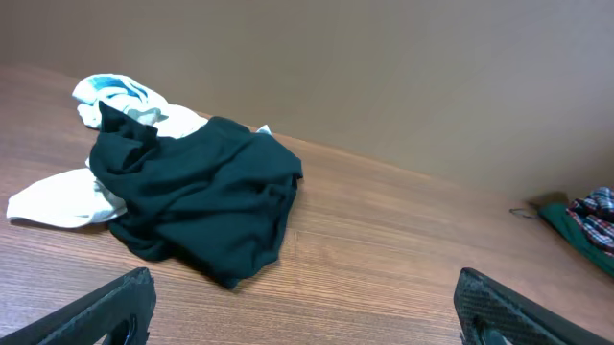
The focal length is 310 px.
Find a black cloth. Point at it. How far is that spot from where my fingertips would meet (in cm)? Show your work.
Where the fingertips would meet: at (304, 283), depth ≈ 9.5 cm
Black cloth: at (205, 183), depth ≈ 32.2 cm
Ahead = object depth - fingertip depth = 32.2 - 9.5 = 22.7 cm
Right of the fingertips ≈ -10.4 cm
Down from the fingertips ≈ -2.3 cm
Straight-line distance = √(ahead² + right² + down²) = √(22.7² + (-10.4)² + (-2.3)²) = 25.1 cm
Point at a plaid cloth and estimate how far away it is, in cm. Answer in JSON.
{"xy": [591, 210], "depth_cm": 64.1}
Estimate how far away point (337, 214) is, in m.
0.451
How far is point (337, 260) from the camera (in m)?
0.369
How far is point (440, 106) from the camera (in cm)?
61.4
